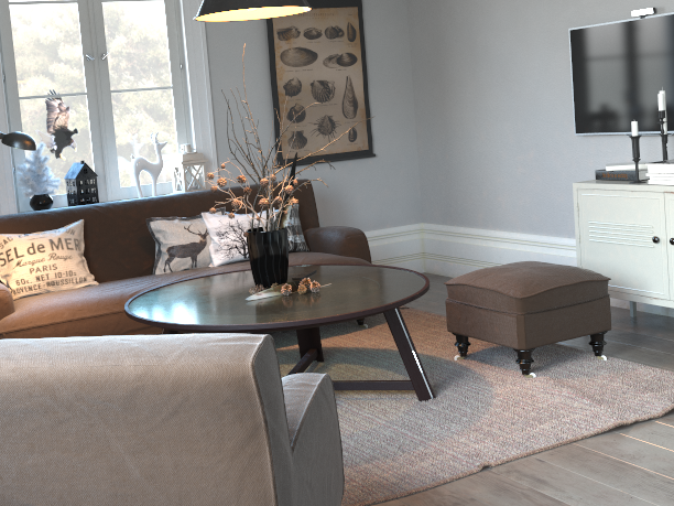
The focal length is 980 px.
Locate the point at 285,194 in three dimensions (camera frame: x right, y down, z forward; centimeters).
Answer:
(-22, -25, 417)

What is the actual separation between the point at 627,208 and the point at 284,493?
3.20 meters

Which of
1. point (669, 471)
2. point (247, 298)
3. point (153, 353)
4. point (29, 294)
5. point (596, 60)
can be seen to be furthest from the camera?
point (596, 60)

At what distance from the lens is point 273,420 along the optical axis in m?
2.05

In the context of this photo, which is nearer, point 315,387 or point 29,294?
point 315,387

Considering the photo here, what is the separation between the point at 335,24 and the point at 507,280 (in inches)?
113

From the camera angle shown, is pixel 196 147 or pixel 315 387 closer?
pixel 315 387

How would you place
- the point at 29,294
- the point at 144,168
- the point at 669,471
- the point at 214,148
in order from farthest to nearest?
the point at 214,148
the point at 144,168
the point at 29,294
the point at 669,471

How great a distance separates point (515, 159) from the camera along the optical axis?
20.4ft

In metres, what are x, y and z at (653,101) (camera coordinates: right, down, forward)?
(1.64, -0.79, 5.19)

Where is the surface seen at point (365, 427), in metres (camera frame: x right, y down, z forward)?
(0.11, 0.67, 3.85)

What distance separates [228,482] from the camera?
80.6 inches

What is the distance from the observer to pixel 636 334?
501 cm

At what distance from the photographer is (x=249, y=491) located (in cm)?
205

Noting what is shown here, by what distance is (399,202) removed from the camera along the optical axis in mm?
7039

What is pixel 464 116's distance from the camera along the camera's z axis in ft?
21.6

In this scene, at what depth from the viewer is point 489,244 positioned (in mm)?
6514

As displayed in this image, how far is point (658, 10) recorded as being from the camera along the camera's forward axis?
512cm

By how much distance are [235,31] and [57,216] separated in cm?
185

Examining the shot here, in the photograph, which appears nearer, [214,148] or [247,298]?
[247,298]

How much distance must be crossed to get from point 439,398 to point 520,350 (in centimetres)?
43

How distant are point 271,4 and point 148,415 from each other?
2.22 metres

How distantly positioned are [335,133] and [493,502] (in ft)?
12.9
